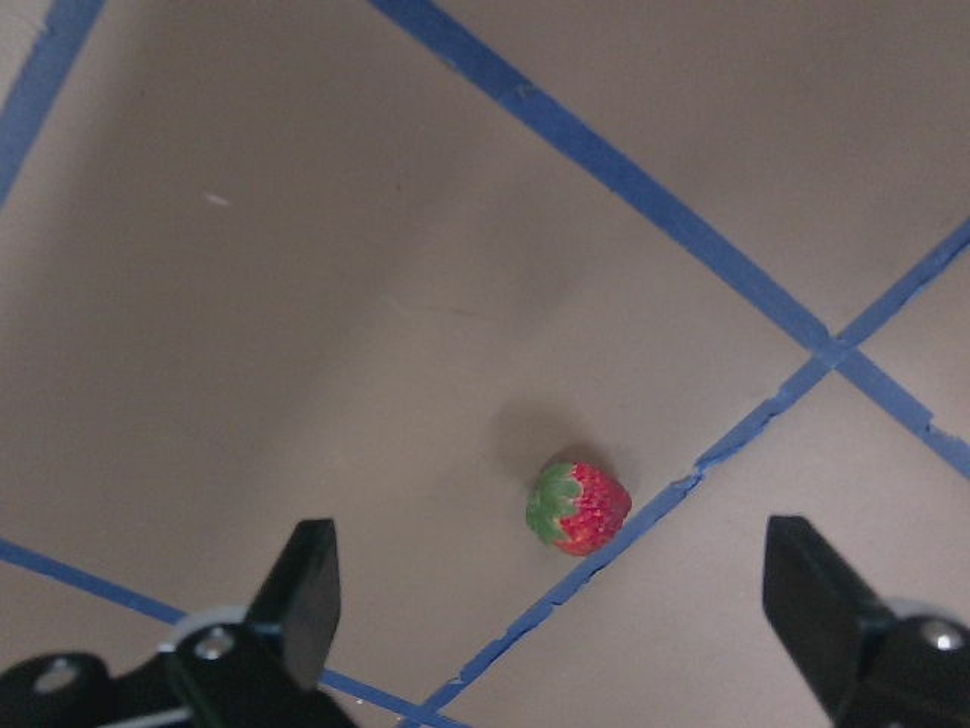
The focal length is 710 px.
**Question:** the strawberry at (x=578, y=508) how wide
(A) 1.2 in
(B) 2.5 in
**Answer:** (A)

